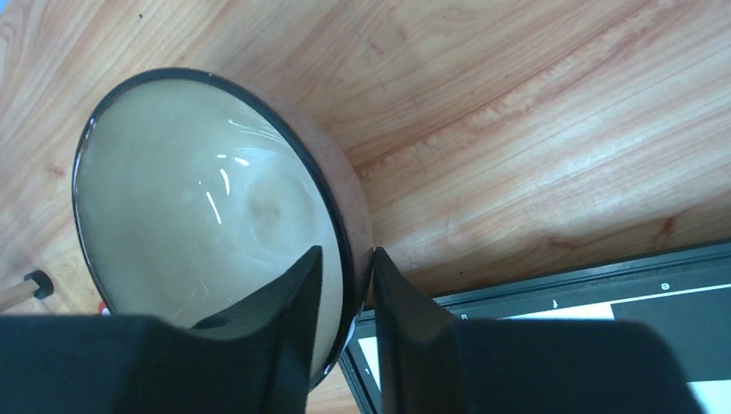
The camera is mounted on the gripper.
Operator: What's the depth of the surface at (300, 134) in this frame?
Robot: Around 11.7cm.
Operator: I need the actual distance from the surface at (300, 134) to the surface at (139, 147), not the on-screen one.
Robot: That's roughly 8.0cm.
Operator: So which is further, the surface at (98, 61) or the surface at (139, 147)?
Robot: Probably the surface at (98, 61).
